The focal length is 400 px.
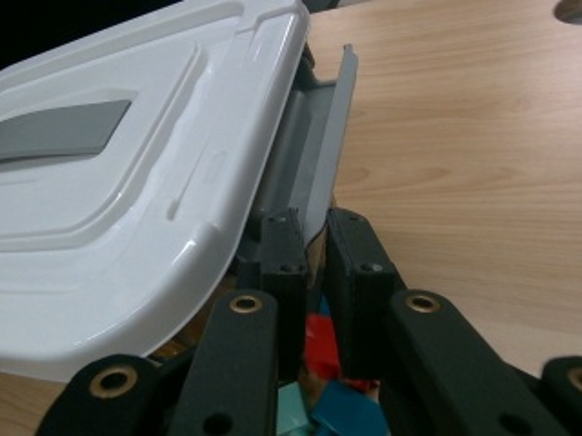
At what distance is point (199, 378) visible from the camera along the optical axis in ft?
0.176

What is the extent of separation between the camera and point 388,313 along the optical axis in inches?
2.84

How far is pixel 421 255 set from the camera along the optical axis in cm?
21.8

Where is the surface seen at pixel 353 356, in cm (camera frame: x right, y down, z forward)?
(1.2, 2.7, 7.7)

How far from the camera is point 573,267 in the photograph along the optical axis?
0.186 meters

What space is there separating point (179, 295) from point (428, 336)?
53 millimetres

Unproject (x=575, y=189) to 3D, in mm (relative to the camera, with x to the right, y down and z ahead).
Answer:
(148, -15, 209)

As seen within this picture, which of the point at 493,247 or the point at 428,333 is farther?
the point at 493,247

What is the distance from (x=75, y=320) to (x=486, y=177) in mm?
224

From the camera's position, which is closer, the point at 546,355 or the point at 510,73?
the point at 546,355

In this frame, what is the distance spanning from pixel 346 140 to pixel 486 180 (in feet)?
0.340

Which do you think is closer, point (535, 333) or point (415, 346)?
point (415, 346)

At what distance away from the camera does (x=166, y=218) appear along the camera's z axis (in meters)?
0.096

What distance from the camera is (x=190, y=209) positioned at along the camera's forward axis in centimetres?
9.5

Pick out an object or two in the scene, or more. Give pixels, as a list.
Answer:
- lid (79, 182)

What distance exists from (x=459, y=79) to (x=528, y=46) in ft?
0.174

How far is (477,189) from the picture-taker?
0.231 meters

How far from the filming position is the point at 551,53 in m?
0.276
